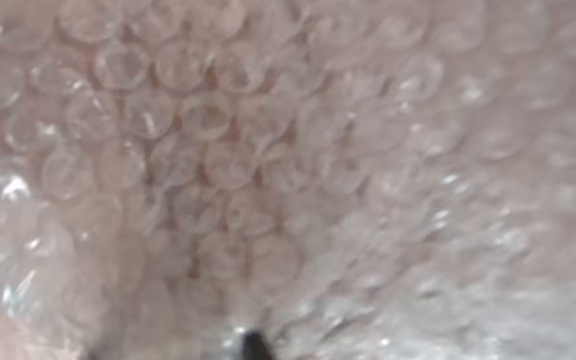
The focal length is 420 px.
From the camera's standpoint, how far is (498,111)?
0.09 meters

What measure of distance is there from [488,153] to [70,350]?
0.316ft

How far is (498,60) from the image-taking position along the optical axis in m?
0.08

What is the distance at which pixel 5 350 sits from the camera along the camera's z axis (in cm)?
9.3

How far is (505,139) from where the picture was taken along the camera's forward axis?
90 millimetres

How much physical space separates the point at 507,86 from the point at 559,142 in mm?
15

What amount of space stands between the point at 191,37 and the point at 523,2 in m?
0.06

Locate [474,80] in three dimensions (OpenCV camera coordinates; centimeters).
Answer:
(3.2, -1.7, 8.4)

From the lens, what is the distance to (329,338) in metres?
0.10

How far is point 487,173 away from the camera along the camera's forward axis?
92 mm

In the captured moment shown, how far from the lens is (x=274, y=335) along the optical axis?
97 mm

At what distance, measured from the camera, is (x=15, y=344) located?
3.63 inches

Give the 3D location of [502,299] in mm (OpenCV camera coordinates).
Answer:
(42, 22, 105)

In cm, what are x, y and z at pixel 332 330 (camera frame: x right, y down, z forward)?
(0.8, 2.9, 9.9)

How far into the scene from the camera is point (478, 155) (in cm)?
9.0

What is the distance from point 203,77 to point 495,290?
74 mm
